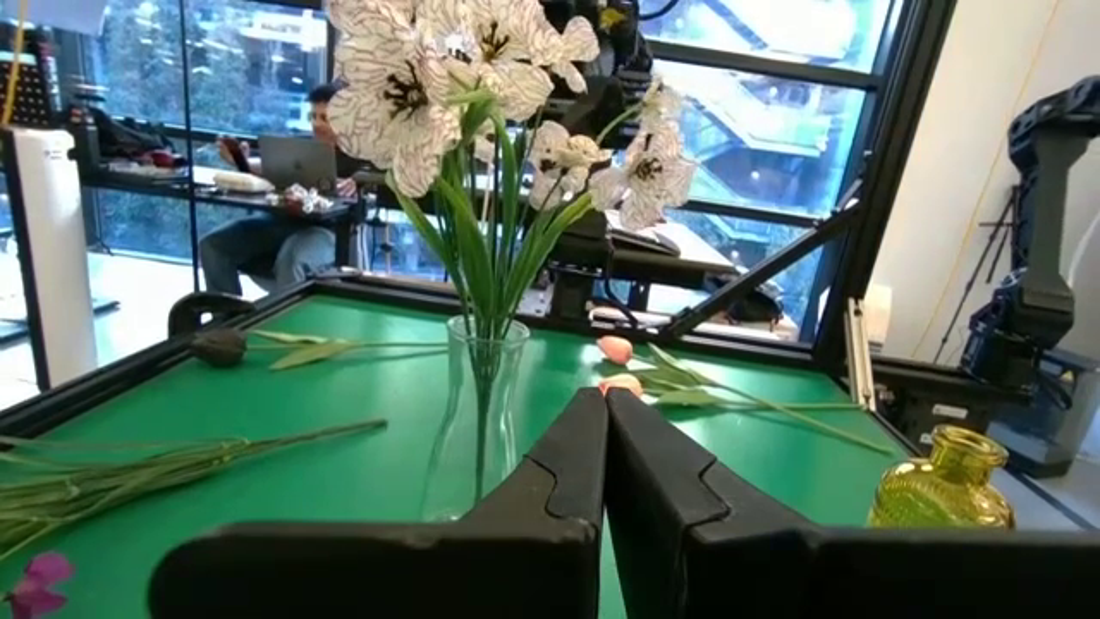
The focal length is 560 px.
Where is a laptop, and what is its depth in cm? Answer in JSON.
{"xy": [299, 157], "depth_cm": 229.9}
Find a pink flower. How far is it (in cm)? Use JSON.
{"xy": [616, 346], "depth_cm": 71.3}
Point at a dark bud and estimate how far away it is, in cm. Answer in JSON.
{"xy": [219, 344], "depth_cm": 54.4}
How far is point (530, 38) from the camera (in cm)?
23.4
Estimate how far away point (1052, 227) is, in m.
0.72
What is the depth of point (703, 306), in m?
0.80
